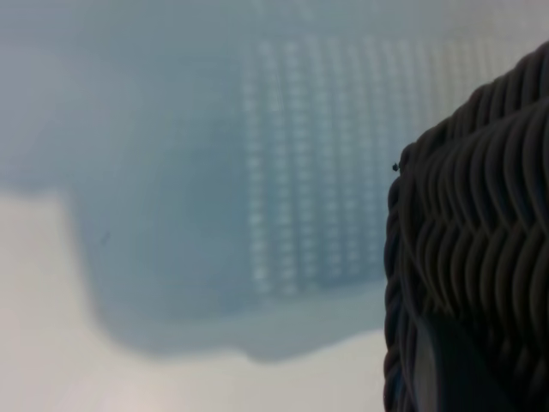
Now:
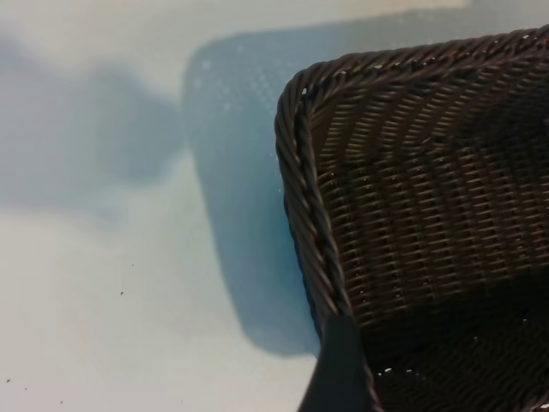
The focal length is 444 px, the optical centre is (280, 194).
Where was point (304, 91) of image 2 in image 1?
moved
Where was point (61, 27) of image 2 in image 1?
out of view
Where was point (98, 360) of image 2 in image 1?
[81, 364]
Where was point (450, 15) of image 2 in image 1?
out of view
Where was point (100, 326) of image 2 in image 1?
[96, 314]
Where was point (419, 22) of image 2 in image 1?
out of view
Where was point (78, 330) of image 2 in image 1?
[60, 313]
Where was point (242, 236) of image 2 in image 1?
[317, 221]
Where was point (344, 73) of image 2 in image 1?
moved
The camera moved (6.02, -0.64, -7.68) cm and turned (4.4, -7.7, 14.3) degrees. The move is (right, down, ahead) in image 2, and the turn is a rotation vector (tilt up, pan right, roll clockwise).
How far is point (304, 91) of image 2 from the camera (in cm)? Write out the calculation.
In image 1: it moved, so can't triangulate
Depth by eye ≈ 17.4 cm
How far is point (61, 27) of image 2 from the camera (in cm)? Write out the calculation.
In image 1: out of view, so can't triangulate
Depth by eye ≈ 22.8 cm
